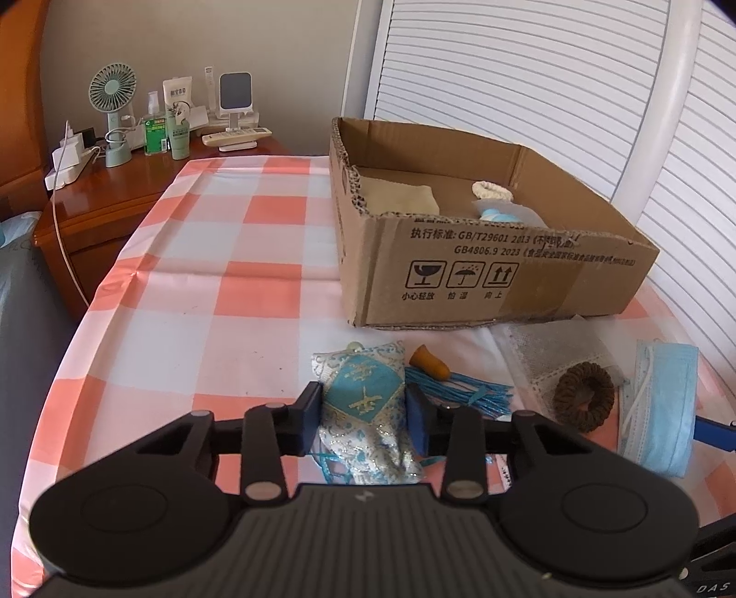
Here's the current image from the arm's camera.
Depth-wise, point (465, 472) or point (560, 161): which comes first?
point (465, 472)
please estimate depth for point (303, 294)
Give it in inches. Digits only.
8.9
Give the depth of point (201, 499) relative to the camera. Give it in inches. Digits only.
2.1
Determine whether point (221, 266) is positioned at a distance of less than 4 in from the camera. Yes or no?
No.
Between point (201, 499) and point (303, 294), what's the distance? Give it in inches. Digits only.
7.1
How far from the camera would you say point (472, 468) is? Give it in inches. Digits only.
2.7
